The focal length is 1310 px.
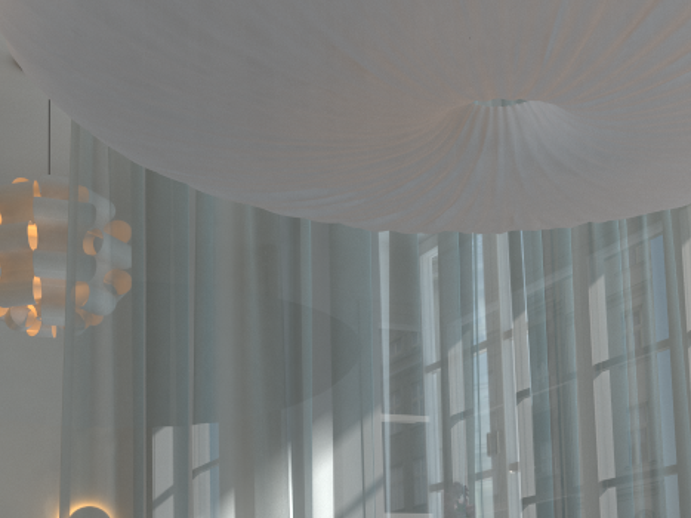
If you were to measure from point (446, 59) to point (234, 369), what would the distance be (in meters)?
1.41

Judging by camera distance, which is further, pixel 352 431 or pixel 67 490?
pixel 352 431

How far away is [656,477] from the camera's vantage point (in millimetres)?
3378

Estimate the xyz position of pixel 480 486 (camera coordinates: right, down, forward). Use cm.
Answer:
(33, 55, 316)

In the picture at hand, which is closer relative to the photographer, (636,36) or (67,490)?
(636,36)

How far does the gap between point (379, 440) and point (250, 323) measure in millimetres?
406

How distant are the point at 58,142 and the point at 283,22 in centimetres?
140

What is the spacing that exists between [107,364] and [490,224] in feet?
3.14

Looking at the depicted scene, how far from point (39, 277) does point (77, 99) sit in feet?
3.04

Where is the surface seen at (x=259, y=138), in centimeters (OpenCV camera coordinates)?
(-12, -17, 199)

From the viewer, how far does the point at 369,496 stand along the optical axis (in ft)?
9.96

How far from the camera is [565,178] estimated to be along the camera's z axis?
7.10ft

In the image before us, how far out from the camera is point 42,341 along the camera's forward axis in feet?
9.32

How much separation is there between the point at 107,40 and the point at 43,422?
1.20m

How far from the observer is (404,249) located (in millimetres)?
3255

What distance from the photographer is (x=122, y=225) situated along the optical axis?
298 centimetres

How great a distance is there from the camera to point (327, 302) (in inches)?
123

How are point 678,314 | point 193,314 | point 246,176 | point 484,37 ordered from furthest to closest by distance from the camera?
point 678,314, point 193,314, point 246,176, point 484,37

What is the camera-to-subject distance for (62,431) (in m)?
2.80

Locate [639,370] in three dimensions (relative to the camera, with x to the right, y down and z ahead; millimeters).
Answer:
(786, 292, 3449)

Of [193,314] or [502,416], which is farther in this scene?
[502,416]

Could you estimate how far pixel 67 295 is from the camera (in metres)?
2.89

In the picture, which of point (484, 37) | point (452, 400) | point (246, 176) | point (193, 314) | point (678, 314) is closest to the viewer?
point (484, 37)
